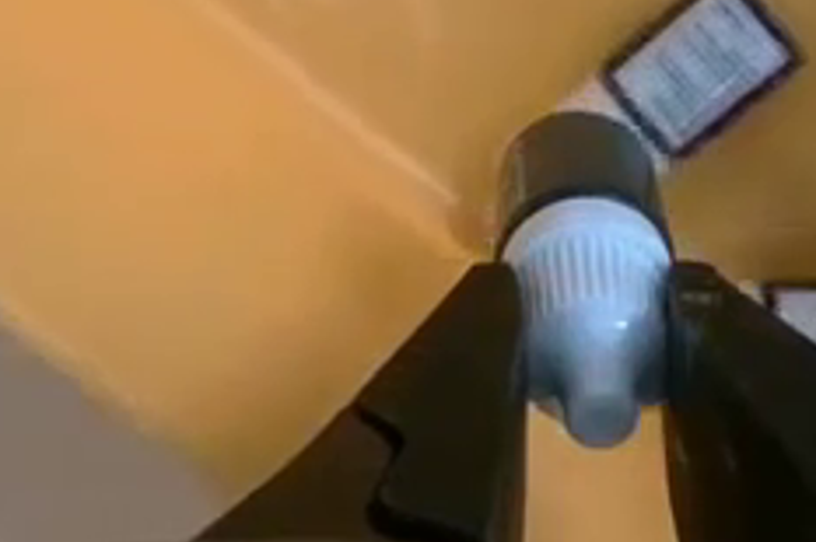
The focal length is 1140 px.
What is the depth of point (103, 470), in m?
0.19
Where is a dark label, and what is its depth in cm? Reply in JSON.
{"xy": [702, 61], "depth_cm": 16.6}
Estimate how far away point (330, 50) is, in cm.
17.3
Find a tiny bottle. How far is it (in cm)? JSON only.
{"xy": [579, 271], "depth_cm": 10.1}
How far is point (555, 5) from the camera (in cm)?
17.0
